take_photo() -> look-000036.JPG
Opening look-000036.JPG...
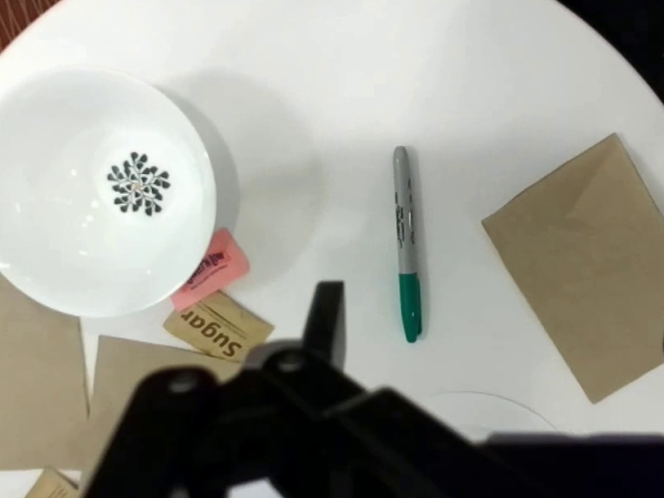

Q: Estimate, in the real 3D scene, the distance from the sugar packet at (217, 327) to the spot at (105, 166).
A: 13.5 centimetres.
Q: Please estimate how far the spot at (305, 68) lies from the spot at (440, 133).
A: 10.0 centimetres.
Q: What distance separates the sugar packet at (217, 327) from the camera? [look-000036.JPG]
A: 43.6 centimetres.
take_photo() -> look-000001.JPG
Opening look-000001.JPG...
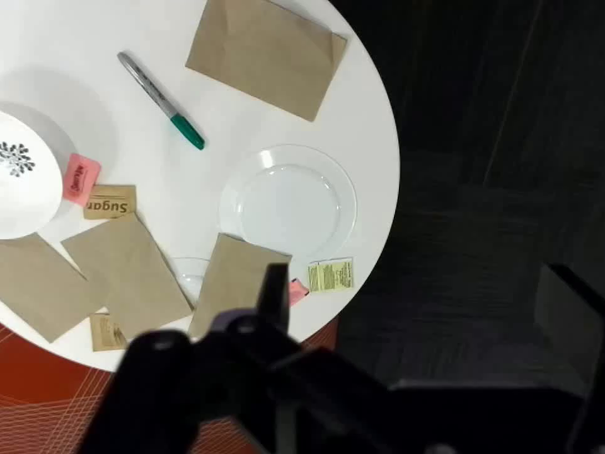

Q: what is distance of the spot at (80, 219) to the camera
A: 60.5 centimetres.
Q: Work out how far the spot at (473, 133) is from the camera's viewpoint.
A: 143.9 centimetres.
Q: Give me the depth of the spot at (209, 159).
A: 59.4 centimetres.
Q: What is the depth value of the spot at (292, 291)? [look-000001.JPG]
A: 68.8 centimetres.
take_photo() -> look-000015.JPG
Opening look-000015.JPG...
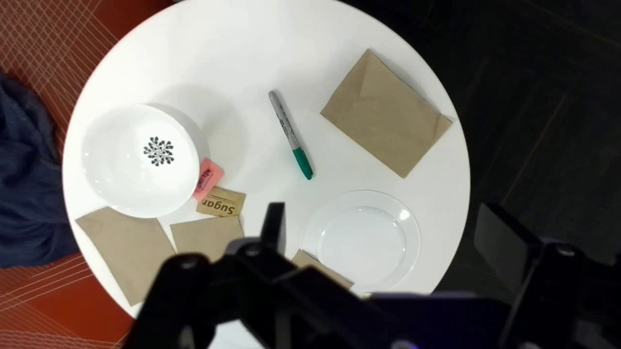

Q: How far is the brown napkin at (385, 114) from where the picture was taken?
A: 50.2 centimetres.
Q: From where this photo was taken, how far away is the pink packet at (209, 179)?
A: 52.0 centimetres.
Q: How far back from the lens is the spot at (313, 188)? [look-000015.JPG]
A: 53.6 centimetres.
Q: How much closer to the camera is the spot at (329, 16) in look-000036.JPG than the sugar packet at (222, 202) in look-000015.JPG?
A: 13.7 centimetres.
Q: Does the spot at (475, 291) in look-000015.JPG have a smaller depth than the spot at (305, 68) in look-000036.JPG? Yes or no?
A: No.
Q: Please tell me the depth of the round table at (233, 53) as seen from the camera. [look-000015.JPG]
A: 47.5 centimetres.
